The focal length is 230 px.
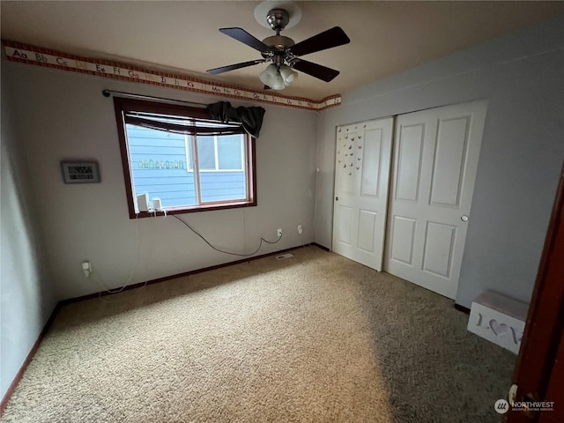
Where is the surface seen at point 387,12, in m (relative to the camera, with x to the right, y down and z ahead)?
(0.68, -1.29, 1.50)

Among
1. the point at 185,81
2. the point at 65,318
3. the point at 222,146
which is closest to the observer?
the point at 65,318

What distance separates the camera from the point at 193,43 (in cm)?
189

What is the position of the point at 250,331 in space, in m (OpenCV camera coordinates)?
(-0.26, 1.01, 1.93)

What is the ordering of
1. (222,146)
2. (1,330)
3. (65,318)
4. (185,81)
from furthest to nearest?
(222,146)
(185,81)
(65,318)
(1,330)

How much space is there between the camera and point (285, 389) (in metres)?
1.43

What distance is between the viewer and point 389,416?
4.19 ft

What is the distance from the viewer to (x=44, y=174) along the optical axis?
2078 mm

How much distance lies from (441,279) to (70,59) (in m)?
4.09

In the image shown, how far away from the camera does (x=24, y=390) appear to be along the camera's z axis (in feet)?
4.69

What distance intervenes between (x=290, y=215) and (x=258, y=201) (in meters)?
0.62

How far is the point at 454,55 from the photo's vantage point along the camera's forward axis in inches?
81.0

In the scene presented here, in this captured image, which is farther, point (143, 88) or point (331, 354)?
point (143, 88)

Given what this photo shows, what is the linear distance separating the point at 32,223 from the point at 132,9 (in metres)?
1.87

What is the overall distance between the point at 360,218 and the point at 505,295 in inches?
62.0

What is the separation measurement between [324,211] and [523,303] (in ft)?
7.74

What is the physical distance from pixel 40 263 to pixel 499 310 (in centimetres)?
377

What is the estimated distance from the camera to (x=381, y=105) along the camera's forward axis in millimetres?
2689

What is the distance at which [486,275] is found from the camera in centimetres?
202

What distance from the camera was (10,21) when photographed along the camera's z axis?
1.57 m

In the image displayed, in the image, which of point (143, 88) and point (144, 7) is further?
point (143, 88)

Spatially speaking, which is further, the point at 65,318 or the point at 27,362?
the point at 65,318

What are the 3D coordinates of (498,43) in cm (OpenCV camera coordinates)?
(169, -131, 181)
